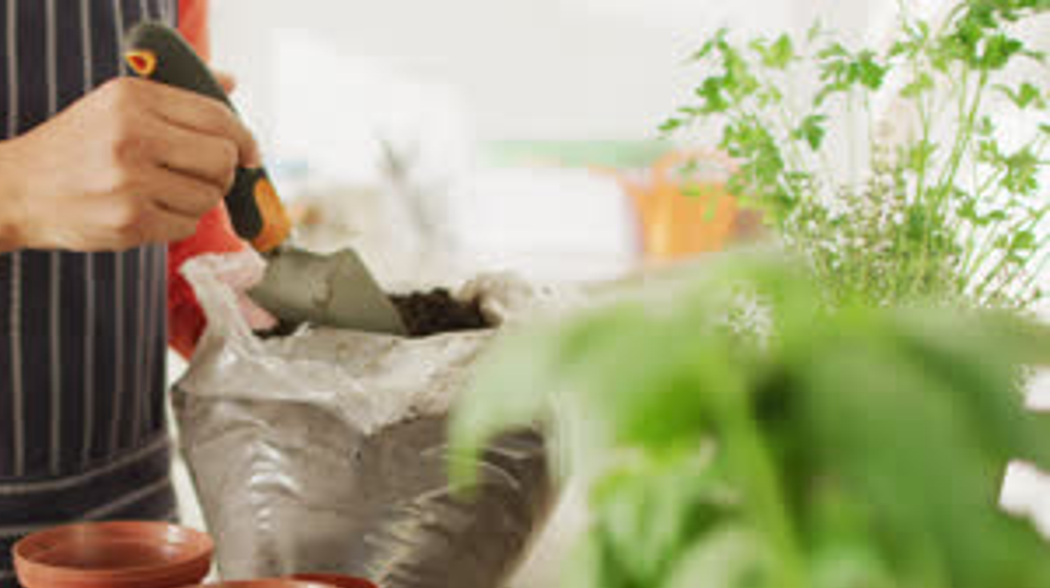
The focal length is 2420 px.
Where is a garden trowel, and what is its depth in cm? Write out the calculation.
Location: (267, 215)
Opposite edges: (138, 26), (365, 330)
Size in the image = √((365 - 138)² + (330 - 26)²) = 379 px
Physical size ≈ 24.1 cm
Distance from the camera = focal length × physical size / size in the image = 2420 × 24.1 / 379 = 153.9 cm
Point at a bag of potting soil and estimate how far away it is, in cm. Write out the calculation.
Location: (358, 456)
Opposite edges: (183, 271), (509, 579)
Size in the image = √((509 - 183)² + (579 - 271)²) = 448 px
Physical size ≈ 27.0 cm
Distance from the camera = focal length × physical size / size in the image = 2420 × 27.0 / 448 = 145.8 cm
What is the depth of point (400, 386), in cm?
143.3
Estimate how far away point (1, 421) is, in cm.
171.5
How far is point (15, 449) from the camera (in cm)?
172.5
